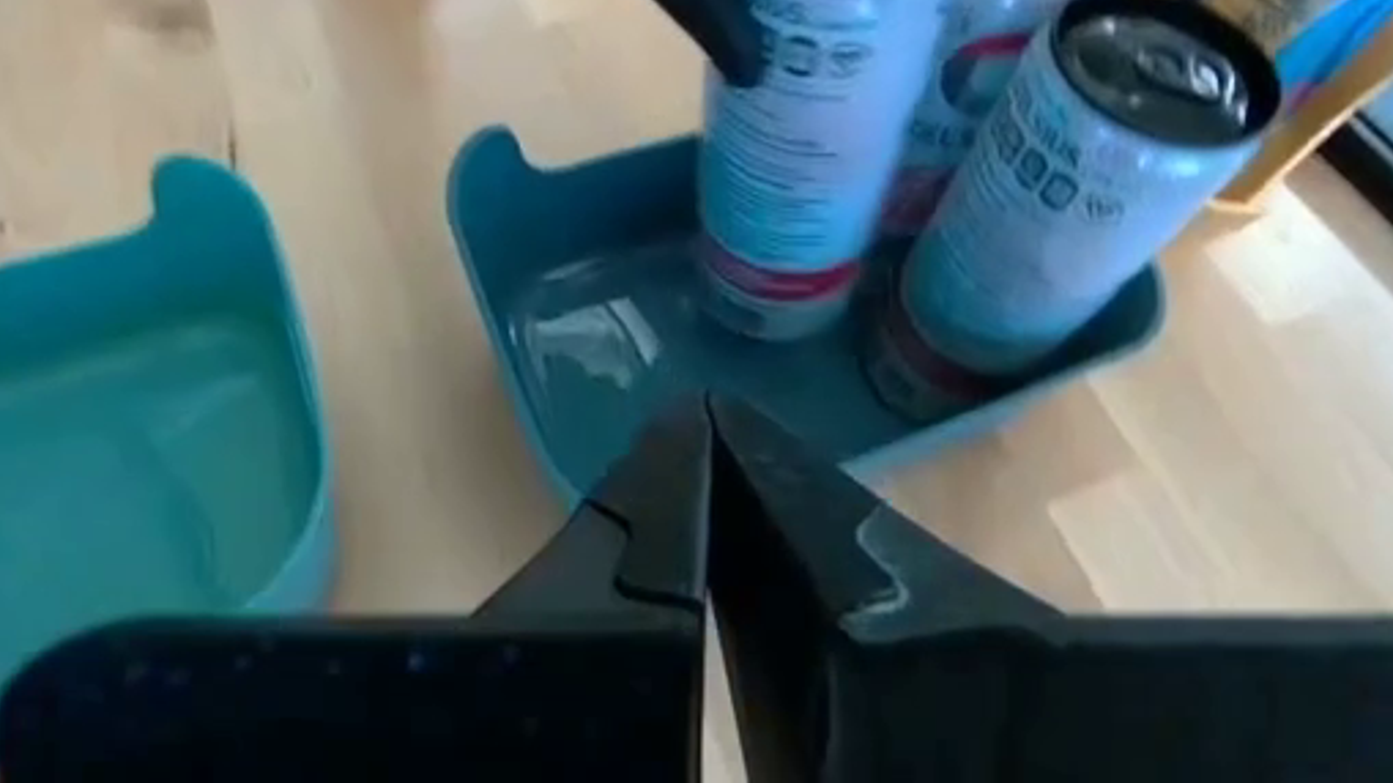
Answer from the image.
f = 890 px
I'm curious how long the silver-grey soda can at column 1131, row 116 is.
about 157 millimeters
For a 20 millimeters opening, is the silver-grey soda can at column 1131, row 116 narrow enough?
no
